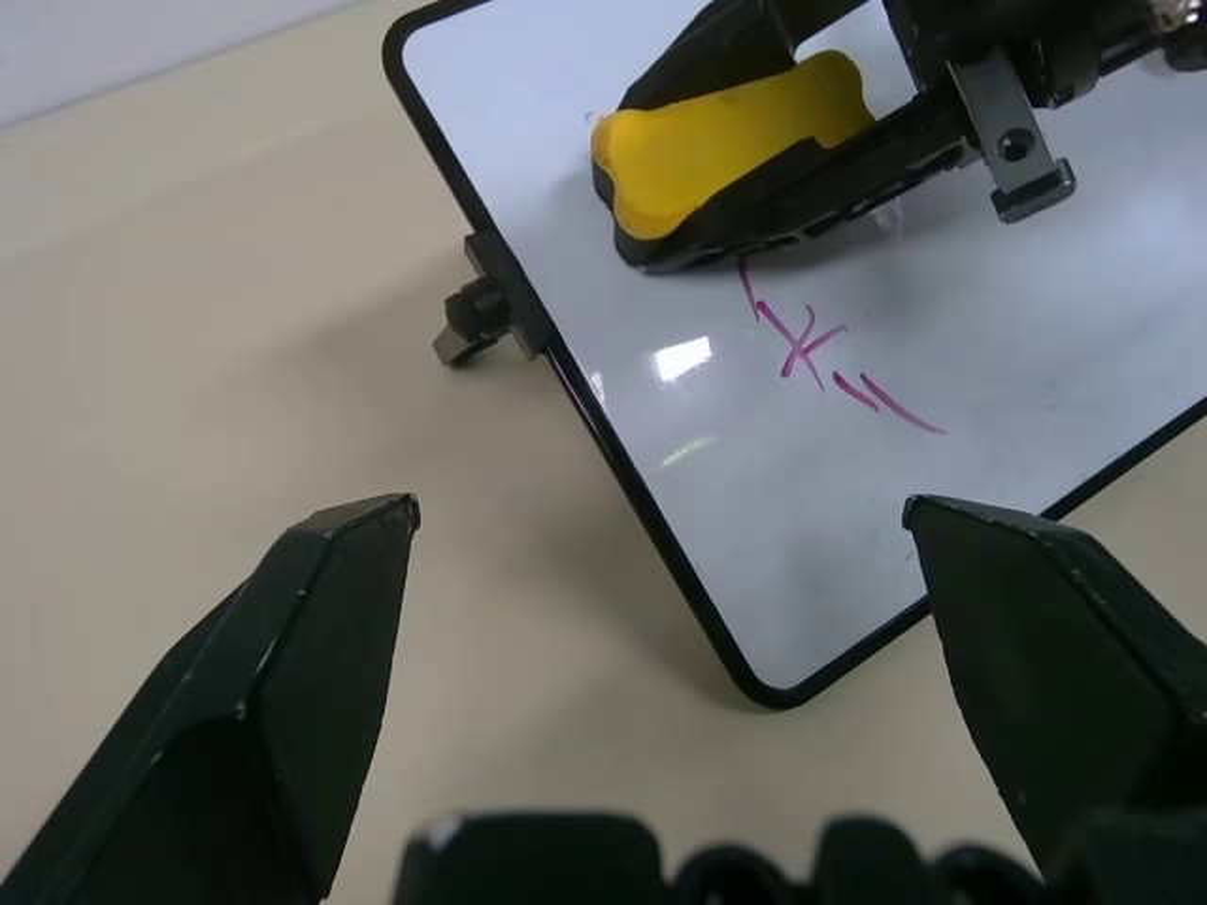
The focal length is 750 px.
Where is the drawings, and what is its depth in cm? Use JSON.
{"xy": [800, 347], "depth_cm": 19.0}
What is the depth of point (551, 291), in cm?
18.1
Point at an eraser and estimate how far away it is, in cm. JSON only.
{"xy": [727, 140], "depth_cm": 16.7}
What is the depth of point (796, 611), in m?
0.181
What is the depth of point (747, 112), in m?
0.168
